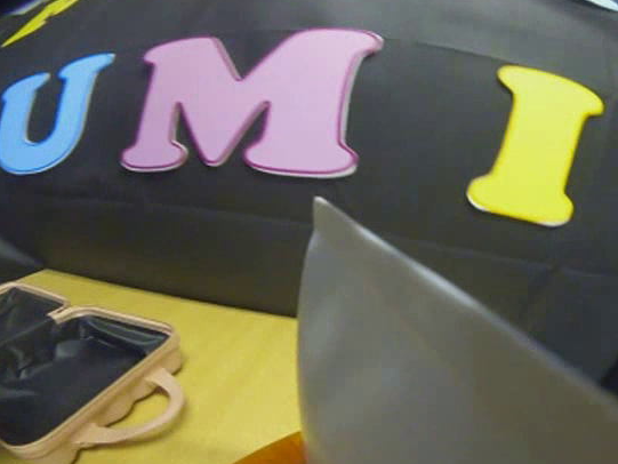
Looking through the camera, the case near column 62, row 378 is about 366 mm away.
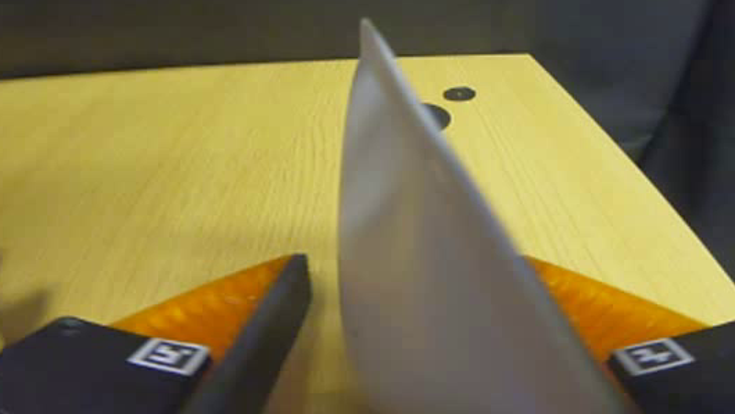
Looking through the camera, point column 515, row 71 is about 375 mm away.
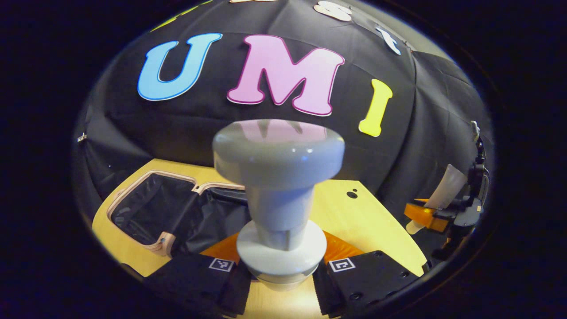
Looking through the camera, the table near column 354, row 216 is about 449 mm away.
